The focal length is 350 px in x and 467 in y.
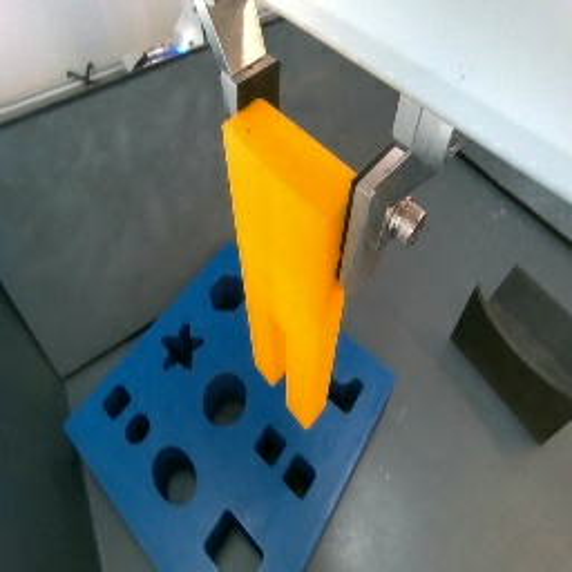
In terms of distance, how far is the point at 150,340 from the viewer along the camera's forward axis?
36.9 cm

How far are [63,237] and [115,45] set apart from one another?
1.845ft

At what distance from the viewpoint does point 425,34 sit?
0.226ft

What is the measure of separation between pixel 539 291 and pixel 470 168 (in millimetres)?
225

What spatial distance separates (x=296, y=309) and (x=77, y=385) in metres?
0.353

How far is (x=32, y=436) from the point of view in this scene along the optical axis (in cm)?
31.7

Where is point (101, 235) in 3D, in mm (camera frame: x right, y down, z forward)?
(-207, -46, 406)

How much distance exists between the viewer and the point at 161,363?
356 mm

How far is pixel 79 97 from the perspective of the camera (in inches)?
15.48

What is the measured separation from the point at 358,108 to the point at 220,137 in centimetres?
21.6

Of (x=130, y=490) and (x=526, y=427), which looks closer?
(x=130, y=490)

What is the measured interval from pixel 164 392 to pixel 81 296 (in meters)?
0.148

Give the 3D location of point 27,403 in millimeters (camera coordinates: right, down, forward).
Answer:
(-242, 83, 333)

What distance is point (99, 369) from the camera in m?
0.409

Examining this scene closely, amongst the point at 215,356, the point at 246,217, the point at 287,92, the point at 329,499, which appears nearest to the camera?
the point at 246,217

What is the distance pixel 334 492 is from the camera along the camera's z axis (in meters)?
0.294

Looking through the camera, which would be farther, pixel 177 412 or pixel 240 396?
pixel 240 396

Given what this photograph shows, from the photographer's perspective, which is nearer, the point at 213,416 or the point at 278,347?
the point at 278,347

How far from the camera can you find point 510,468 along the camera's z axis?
0.348m

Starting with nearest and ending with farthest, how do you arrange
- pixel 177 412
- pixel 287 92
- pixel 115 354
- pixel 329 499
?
pixel 329 499, pixel 177 412, pixel 115 354, pixel 287 92

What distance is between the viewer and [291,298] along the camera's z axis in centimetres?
15.3

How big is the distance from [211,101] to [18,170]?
0.223 metres

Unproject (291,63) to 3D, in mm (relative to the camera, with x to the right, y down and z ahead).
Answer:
(17, -232, 480)
